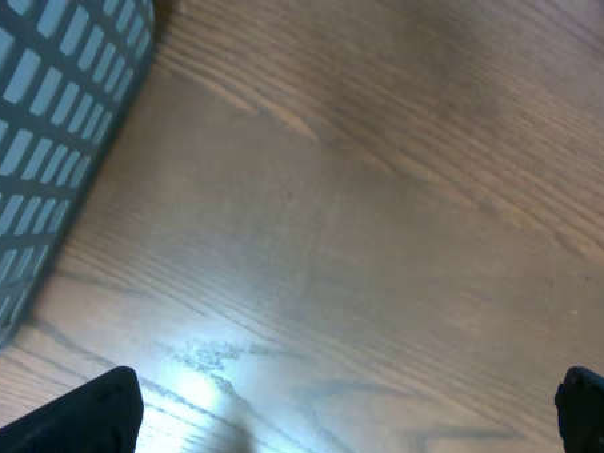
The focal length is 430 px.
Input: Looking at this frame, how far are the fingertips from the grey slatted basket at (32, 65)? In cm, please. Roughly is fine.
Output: Right now, the grey slatted basket at (32, 65) is 23cm from the gripper tips.
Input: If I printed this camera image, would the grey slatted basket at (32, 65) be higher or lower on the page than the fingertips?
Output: The grey slatted basket at (32, 65) is higher in the camera image.
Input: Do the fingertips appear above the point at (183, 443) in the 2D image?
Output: Yes.
